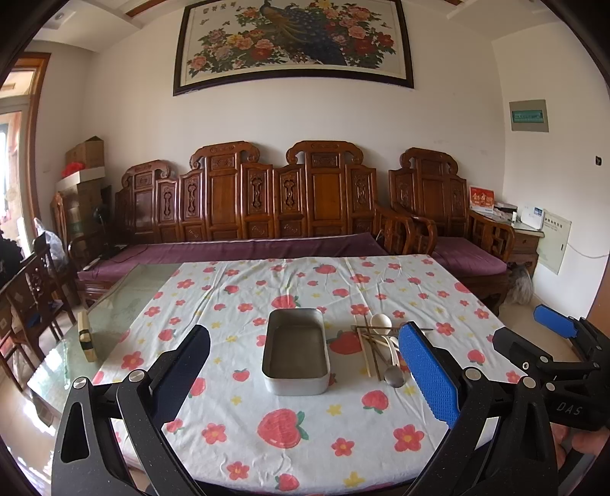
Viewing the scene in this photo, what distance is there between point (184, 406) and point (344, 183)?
4.878ft

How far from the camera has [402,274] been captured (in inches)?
31.46

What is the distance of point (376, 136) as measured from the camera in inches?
56.93

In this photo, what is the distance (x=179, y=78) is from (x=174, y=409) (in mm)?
2041

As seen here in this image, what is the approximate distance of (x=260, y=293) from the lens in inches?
27.99

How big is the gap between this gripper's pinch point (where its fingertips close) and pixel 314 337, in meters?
0.423

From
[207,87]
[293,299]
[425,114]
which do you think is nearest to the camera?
[293,299]

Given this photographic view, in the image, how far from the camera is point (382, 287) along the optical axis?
72.5 cm

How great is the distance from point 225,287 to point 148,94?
5.952 ft

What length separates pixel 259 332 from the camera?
1.789 feet

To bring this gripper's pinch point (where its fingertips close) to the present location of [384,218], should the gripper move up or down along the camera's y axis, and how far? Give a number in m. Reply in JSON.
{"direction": "up", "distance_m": 0.289}

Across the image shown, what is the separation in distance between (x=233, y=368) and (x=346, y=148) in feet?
4.809

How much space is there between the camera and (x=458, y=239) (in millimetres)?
1438

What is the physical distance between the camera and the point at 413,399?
34.7 centimetres

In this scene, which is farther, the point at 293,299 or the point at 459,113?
the point at 459,113

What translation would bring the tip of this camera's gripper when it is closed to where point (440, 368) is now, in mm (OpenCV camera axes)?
(52, 7, -59)

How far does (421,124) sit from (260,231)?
144.7 centimetres

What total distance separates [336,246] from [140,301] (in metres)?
1.049

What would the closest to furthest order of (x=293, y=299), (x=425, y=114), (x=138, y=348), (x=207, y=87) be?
(x=138, y=348) → (x=293, y=299) → (x=207, y=87) → (x=425, y=114)

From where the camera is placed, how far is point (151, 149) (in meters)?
1.412

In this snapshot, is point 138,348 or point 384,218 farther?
point 384,218

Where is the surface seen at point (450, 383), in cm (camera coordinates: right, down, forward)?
(5.2, 4.4, 6.3)

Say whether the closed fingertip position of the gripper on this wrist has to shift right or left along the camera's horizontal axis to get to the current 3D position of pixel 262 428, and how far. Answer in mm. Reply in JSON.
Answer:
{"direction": "left", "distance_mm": 71}

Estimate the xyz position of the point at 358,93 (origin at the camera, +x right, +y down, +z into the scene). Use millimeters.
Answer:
(379, -1176, 1329)

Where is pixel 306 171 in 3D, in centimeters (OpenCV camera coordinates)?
(1.1, -59.0, 148.6)

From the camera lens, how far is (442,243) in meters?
1.349
